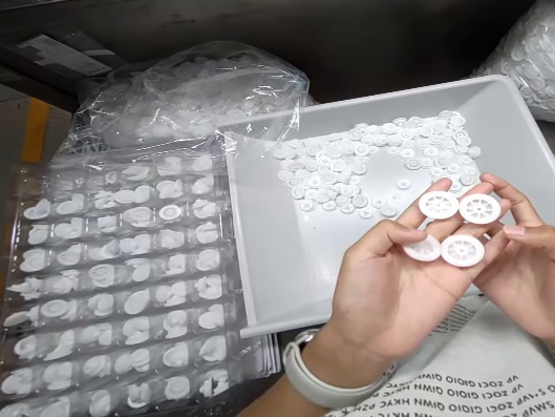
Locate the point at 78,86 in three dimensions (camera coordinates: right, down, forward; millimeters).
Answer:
(-296, -253, 604)

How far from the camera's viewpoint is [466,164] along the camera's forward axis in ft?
1.659

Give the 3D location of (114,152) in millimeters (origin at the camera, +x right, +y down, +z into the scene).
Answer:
(-230, -114, 582)

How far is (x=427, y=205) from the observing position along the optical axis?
0.223 metres

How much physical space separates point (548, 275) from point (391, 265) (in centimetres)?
10.3

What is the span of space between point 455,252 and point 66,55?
2.140 ft

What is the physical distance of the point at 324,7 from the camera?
451mm

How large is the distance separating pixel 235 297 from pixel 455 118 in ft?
1.647

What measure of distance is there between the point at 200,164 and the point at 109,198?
143 mm

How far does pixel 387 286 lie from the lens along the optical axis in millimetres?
195

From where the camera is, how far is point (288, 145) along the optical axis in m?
0.611

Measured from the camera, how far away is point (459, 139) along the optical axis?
51.1 cm

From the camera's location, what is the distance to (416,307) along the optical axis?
0.655ft

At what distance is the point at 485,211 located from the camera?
20.4 centimetres

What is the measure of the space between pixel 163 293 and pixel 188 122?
324 mm

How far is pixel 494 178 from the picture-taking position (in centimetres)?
21.7

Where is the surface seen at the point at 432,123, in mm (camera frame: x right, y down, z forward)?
(263, -195, 526)
